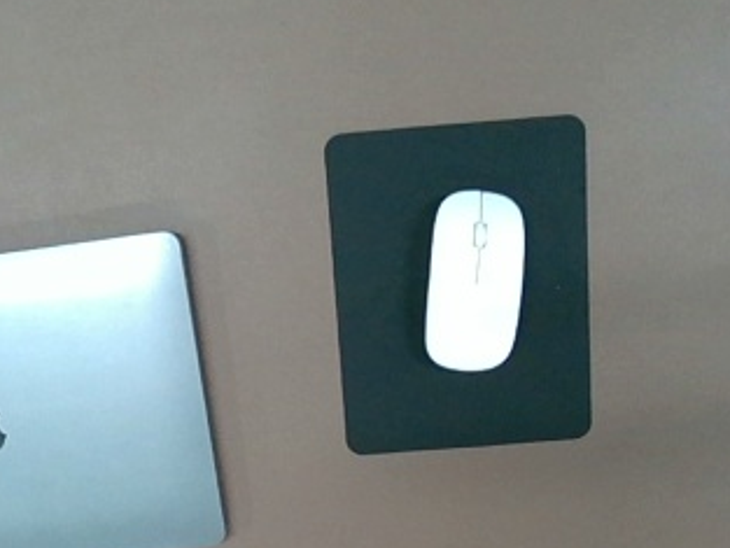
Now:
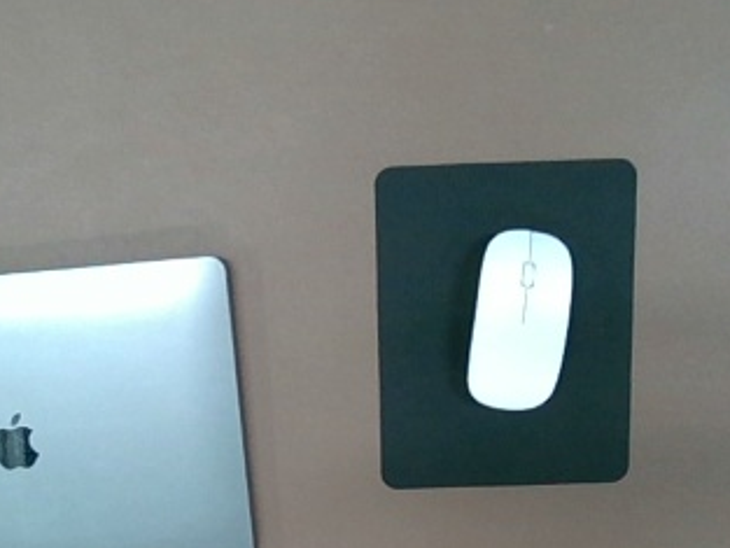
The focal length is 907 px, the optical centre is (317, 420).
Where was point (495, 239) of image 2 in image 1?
[446, 201]
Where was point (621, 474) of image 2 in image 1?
[584, 431]
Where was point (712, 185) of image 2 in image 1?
[661, 137]
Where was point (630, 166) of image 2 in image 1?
[578, 122]
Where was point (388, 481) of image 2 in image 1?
[353, 447]
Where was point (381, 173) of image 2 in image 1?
[330, 141]
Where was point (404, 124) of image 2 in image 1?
[351, 91]
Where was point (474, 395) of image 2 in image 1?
[433, 358]
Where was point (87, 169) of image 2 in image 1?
[39, 150]
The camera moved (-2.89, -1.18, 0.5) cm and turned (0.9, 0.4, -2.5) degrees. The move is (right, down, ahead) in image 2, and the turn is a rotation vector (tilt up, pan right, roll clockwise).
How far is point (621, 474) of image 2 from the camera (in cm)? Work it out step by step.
Match in image 1: (584, 431)
Lens distortion: small
Without the rotation = (584, 431) rotated by (-0.9, -0.4, 2.5) degrees = (576, 457)
Shift in x = 576 − 621 = -45 px
Pixels from centre = 576 − 317 = 259 px
Depth = (focal length × move right − pixels from centre × move ahead) / shift = (907 × (-2.89) − 259 × 0.5) / (-45) = (-2621.23 − 129.5) / (-45) = -2750.73 / (-45) = 61.1 cm
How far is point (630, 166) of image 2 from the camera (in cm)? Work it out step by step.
Match in image 1: (578, 122)
Lens distortion: small
Without the rotation = (578, 122) rotated by (-0.9, -0.4, 2.5) degrees = (582, 150)
Shift in x = 582 − 630 = -48 px
Pixels from centre = 582 − 317 = 265 px
Depth = (focal length × move right − pixels from centre × move ahead) / shift = (907 × (-2.89) − 265 × 0.5) / (-48) = (-2621.23 − 132.5) / (-48) = -2753.73 / (-48) = 57.4 cm
